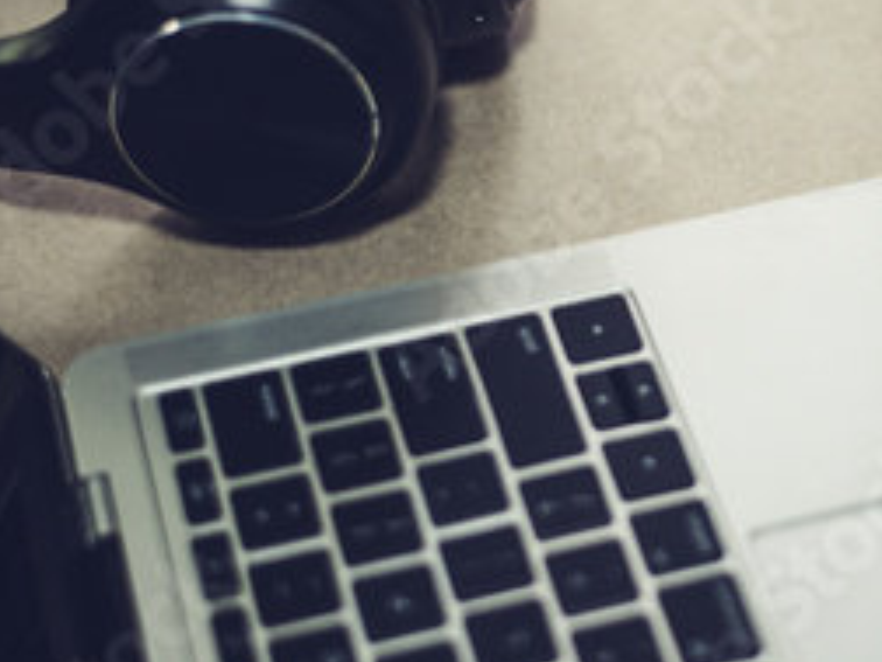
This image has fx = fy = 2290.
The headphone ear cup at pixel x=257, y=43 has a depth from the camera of 48.5 cm.
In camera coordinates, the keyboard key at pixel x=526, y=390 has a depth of 49.6 cm.
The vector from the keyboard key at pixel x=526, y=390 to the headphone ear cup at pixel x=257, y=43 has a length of 9.4 cm.
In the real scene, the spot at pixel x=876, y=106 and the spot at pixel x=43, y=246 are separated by 20.4 cm, point to point.
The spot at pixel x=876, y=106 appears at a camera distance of 56.6 cm.
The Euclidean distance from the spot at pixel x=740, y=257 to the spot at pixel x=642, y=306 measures 2.6 cm.
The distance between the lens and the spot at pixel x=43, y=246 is 54.4 cm.
